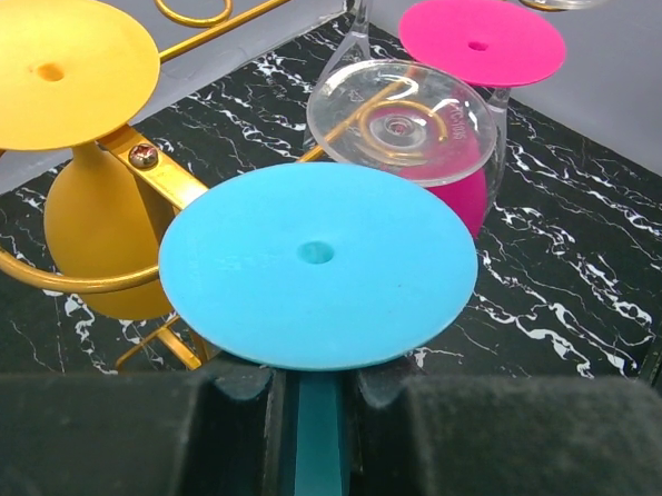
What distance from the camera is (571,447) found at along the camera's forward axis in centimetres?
3.1

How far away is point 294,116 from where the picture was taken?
2.175 feet

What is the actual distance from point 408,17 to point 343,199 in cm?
13.2

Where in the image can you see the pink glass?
(482, 38)

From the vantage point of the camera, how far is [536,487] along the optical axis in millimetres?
29

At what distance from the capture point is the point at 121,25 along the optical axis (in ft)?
0.53

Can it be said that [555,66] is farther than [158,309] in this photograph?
No

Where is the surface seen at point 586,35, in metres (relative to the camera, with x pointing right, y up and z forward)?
(0.382, 0.318, 0.649)

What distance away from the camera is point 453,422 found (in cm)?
3.2

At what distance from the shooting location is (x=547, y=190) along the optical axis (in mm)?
621

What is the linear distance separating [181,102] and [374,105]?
0.58 m

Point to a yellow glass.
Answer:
(98, 232)

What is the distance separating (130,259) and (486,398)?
0.22 m

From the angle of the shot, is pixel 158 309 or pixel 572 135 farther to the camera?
pixel 572 135

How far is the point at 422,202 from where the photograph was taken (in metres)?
0.12

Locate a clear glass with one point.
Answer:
[404,121]

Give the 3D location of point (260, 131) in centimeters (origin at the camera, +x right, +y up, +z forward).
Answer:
(-10.3, 17.1, 63.8)

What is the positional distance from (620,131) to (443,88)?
672 mm

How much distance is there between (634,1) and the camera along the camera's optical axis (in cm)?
58.8

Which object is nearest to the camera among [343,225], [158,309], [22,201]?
[343,225]
